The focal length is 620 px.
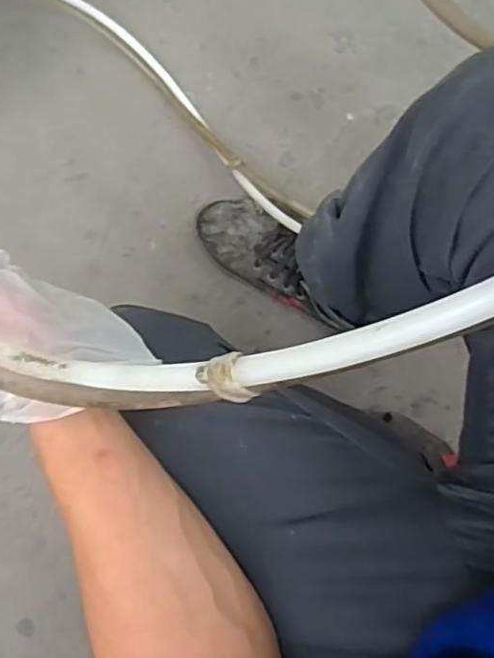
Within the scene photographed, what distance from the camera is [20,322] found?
38.1cm

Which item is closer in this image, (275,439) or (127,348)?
(127,348)

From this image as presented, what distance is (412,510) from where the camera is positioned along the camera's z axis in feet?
1.443

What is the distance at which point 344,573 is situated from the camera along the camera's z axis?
426 millimetres

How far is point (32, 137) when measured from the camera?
71.1 cm

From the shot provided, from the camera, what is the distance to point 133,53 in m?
0.692

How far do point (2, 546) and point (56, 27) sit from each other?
0.603m

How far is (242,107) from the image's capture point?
0.709m

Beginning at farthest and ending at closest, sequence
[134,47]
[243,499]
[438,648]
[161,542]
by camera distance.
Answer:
1. [134,47]
2. [243,499]
3. [161,542]
4. [438,648]

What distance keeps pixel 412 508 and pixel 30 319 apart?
276mm

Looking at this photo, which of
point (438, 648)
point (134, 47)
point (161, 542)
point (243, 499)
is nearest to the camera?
point (438, 648)

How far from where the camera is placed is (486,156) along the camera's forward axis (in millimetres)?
264

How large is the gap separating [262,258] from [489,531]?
0.344 m

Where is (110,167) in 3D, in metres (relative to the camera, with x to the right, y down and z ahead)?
(-0.164, -0.194, 0.714)

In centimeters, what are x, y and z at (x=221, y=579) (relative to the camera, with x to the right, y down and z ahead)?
(-1.6, 14.4, 40.2)

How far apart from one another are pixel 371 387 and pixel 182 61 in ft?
1.442

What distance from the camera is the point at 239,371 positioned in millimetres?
220

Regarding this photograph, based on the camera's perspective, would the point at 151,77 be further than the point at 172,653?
Yes

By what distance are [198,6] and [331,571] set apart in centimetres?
61.7

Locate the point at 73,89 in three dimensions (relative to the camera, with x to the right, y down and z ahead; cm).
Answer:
(-20.9, -28.8, 70.0)

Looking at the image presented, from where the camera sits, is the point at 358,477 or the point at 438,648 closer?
the point at 438,648

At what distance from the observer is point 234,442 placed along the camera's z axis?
1.515ft

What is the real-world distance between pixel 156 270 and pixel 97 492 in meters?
0.374
